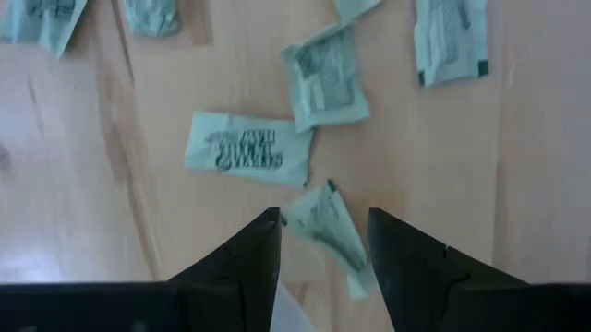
<question>What's the distance from my viewpoint to the point at (63, 98) in m? Digits only.</question>
<answer>0.152</answer>
<question>Find the distance between the point at (76, 119) and the camera. [m] Digits only.</question>
<answer>0.154</answer>
<question>Tell which is farther away: the point at (488, 287) or the point at (208, 177).</question>
<answer>point at (208, 177)</answer>
